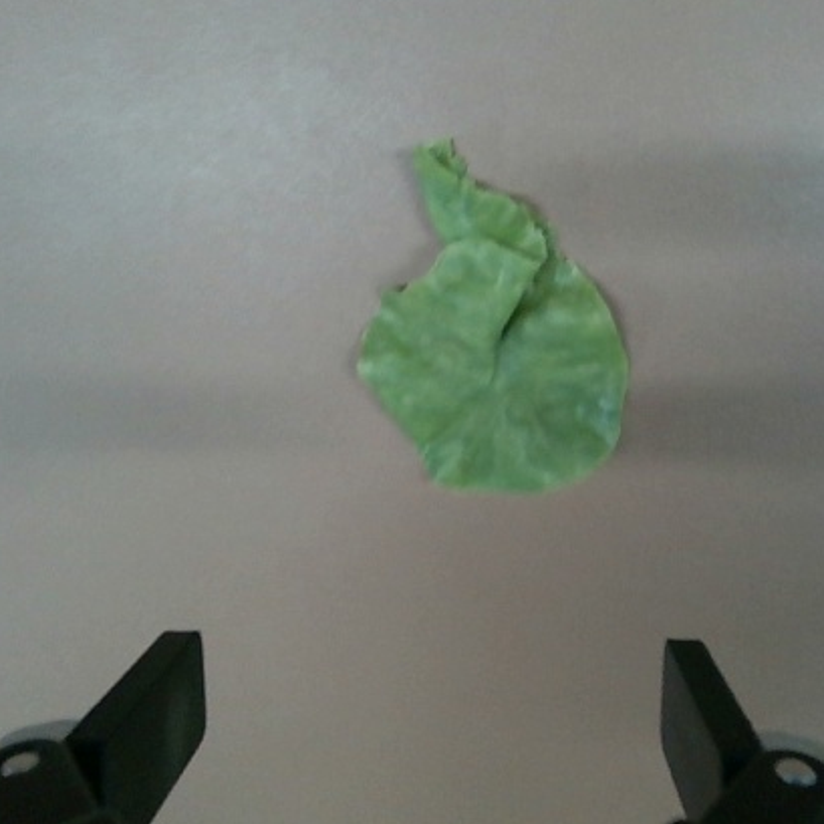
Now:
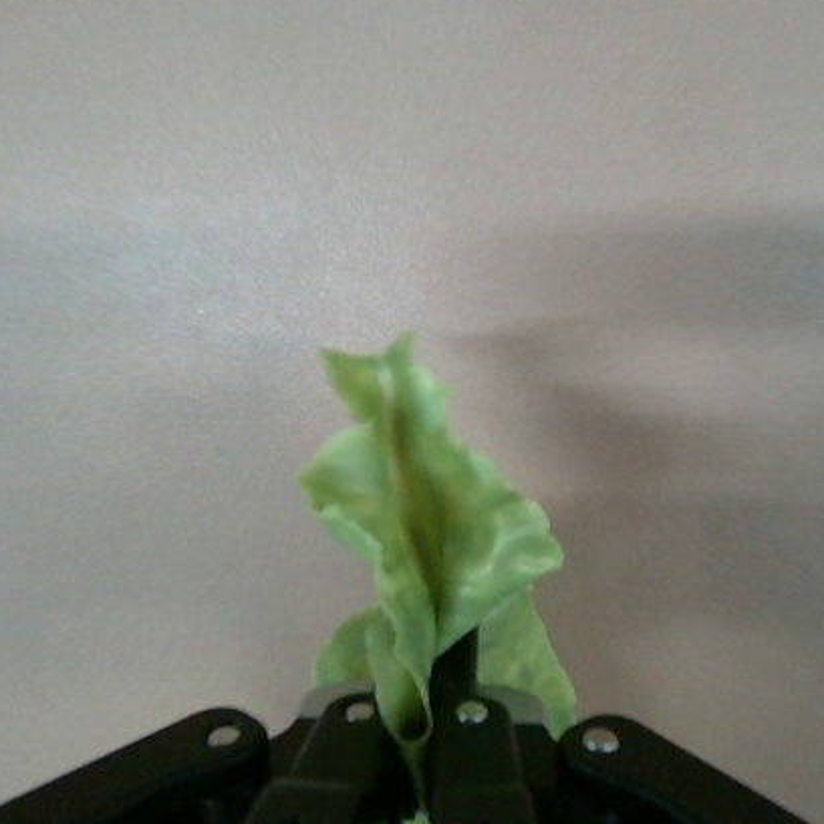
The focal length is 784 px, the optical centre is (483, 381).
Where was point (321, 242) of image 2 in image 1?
[366, 15]
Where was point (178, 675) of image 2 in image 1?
[261, 340]
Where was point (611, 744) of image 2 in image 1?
on the gripper
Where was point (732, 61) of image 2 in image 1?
out of view
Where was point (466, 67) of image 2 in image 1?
out of view
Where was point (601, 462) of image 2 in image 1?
[561, 178]
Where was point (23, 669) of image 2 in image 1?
[147, 339]
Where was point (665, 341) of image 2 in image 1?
[607, 90]
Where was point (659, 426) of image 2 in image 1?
[601, 152]
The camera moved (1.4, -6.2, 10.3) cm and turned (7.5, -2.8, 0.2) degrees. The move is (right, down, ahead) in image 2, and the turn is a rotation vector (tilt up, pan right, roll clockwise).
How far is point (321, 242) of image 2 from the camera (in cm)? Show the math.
In image 1: (366, 15)
Lens distortion: small
Without the rotation = (366, 15) rotated by (-7.5, 2.8, -0.2) degrees = (409, 135)
Disparity in y = 135 - 242 = -107 px
Pixels from centre = 135 - 381 = -246 px
Depth = (focal length * move down - pixels from centre * move ahead) / disparity = (784 * (-6.2) - (-246) * 10.3) / (-107) = (-4860.8 - (-2533.8)) / (-107) = -2327 / (-107) = 21.7 cm
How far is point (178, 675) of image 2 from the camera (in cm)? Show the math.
In image 1: (261, 340)
Lens distortion: small
Without the rotation = (261, 340) rotated by (-7.5, 2.8, -0.2) degrees = (302, 443)
Disparity in y = 443 - 675 = -232 px
Pixels from centre = 443 - 381 = 62 px
Depth = (focal length * move down - pixels from centre * move ahead) / disparity = (784 * (-6.2) - 62 * 10.3) / (-232) = (-4860.8 - 638.6) / (-232) = -5499.4 / (-232) = 23.7 cm
